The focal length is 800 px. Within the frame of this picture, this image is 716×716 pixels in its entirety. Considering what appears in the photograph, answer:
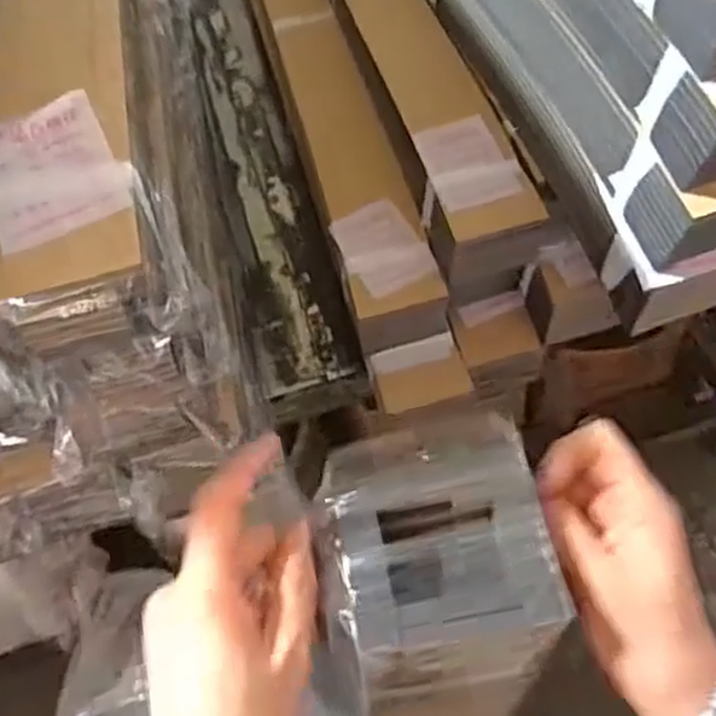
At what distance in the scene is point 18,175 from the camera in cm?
47.1

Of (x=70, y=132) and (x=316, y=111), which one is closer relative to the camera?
(x=70, y=132)

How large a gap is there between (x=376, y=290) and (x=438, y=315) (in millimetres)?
103

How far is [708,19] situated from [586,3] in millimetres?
149

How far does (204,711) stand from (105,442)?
28.6cm

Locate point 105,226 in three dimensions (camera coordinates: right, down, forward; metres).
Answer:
(-0.147, -0.079, 0.455)

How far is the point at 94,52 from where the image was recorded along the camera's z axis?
0.521 meters

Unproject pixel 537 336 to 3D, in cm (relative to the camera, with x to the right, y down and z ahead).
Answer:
(19.0, -3.2, 87.0)

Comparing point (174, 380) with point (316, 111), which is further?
point (316, 111)

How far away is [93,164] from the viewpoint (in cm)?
47.5

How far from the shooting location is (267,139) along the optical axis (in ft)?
3.742

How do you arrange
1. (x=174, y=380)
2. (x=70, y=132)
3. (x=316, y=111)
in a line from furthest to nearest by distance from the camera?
(x=316, y=111) → (x=174, y=380) → (x=70, y=132)

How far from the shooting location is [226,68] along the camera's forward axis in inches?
48.31

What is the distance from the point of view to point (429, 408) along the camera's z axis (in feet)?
2.776

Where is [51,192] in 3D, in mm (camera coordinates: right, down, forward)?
(-186, -102, 468)

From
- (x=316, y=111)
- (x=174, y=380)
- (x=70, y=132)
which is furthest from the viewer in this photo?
(x=316, y=111)

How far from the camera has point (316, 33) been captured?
980 millimetres

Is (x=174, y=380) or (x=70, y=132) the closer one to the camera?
(x=70, y=132)

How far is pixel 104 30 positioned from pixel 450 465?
0.381 metres

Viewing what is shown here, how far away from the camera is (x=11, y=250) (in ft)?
1.492

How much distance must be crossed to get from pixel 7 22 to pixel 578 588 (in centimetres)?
52.3

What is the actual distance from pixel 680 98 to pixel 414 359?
41.0 centimetres

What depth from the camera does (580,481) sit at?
1.408 feet
